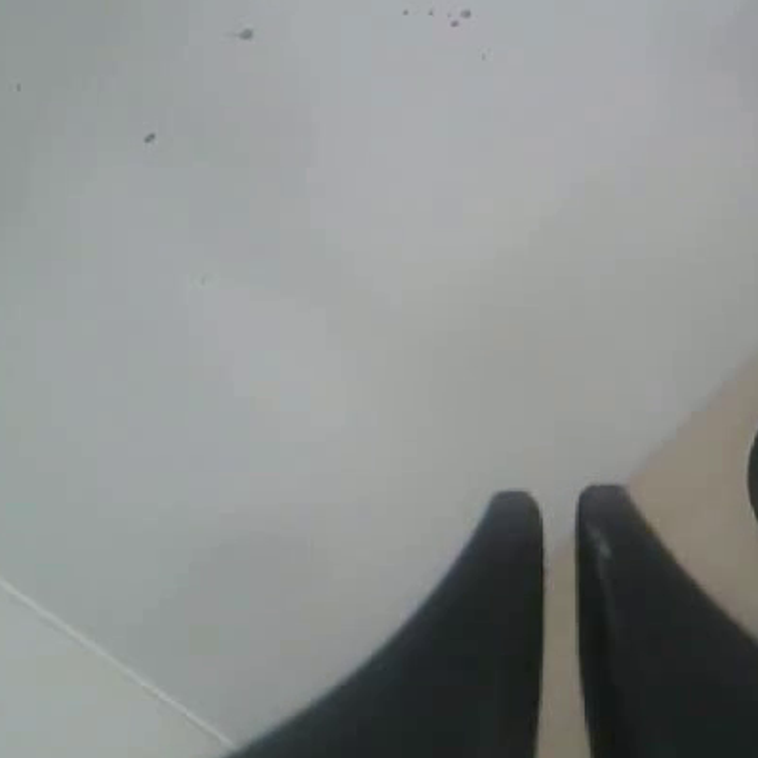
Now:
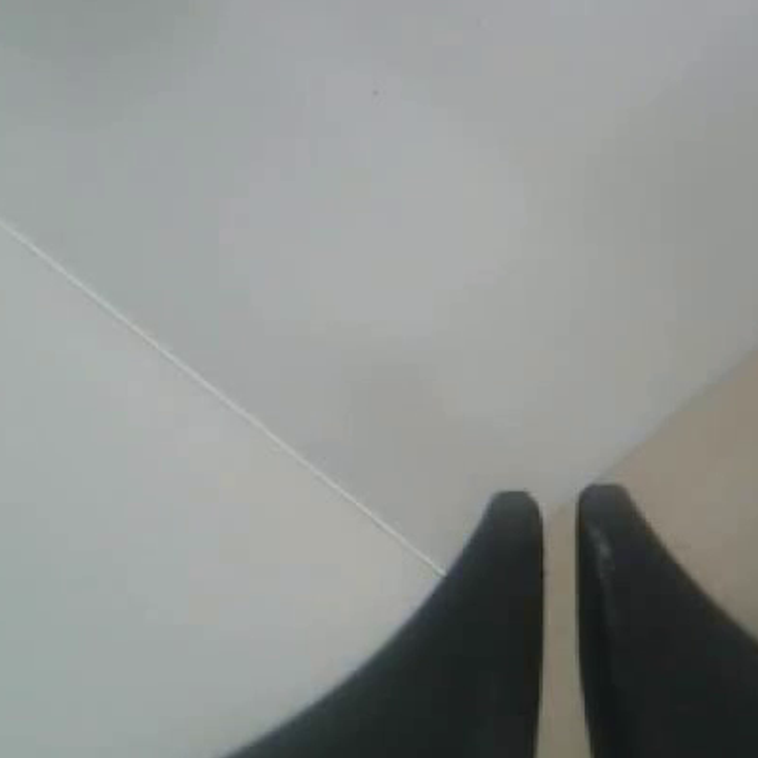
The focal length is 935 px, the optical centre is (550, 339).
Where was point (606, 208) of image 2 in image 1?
[439, 375]
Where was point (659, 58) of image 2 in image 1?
[484, 234]
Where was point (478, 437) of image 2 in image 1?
[313, 615]
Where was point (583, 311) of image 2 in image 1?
[420, 477]
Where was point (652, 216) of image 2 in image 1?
[484, 381]
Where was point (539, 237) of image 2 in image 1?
[374, 405]
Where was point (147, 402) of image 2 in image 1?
out of view
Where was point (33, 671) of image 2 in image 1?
out of view
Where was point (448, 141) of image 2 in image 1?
[278, 314]
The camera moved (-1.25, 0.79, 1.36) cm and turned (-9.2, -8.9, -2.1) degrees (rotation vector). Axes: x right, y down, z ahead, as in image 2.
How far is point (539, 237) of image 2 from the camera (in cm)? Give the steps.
Same point in image 1: (374, 405)
Lens distortion: small
Without the rotation = (374, 405) rotated by (9.2, 8.9, 2.1) degrees = (522, 251)
Disparity in x = 522 - 539 = -17 px
Pixels from centre = 522 - 550 = -28 px
Depth = (focal length · move right - pixels from centre · move ahead) / disparity = (935 · (-1.25) - (-28) · 1.36) / (-17) = (-1168.75 - (-38.08)) / (-17) = -1130.67 / (-17) = 66.5 cm
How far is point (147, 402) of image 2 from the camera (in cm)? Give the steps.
Same point in image 1: out of view, so can't triangulate
Depth by eye ≈ 70.0 cm
